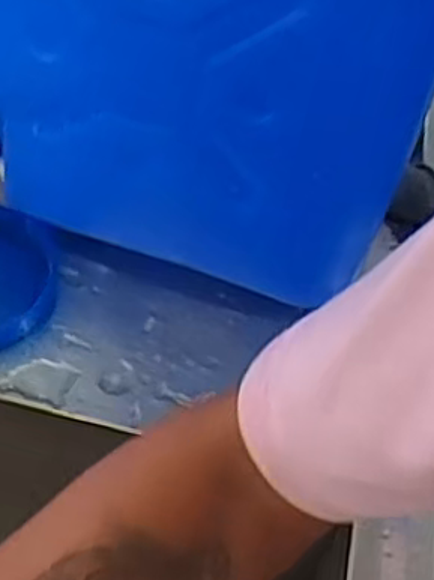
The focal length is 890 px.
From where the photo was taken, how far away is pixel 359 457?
1.030ft

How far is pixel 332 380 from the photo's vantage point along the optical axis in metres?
0.325

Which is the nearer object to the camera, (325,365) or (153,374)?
(325,365)

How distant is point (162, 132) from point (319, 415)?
281 millimetres

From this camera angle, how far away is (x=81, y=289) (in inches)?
26.56

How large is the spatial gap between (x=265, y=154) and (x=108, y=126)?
0.102 m

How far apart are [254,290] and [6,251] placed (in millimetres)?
192

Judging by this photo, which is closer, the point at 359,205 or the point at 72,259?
the point at 359,205

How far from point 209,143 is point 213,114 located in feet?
0.079

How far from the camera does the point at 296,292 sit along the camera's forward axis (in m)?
0.660

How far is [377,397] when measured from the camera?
309mm

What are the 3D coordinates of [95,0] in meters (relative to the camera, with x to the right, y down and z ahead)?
(-0.069, -0.167, 0.497)

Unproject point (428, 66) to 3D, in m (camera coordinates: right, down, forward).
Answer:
(0.121, -0.129, 0.521)

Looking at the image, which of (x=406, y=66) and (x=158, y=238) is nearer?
(x=406, y=66)

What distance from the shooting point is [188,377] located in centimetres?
65.4

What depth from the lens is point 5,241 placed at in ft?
2.240

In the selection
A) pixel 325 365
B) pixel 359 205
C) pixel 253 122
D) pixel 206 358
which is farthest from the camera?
pixel 206 358

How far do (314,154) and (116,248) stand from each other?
19.1 cm

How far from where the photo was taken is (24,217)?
2.242 ft

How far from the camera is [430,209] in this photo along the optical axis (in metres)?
0.744

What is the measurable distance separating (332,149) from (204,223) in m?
0.105

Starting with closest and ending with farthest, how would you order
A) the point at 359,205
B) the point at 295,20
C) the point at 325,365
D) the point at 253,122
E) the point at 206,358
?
the point at 325,365
the point at 295,20
the point at 253,122
the point at 359,205
the point at 206,358

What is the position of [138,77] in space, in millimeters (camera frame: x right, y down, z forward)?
(-47, -129, 530)
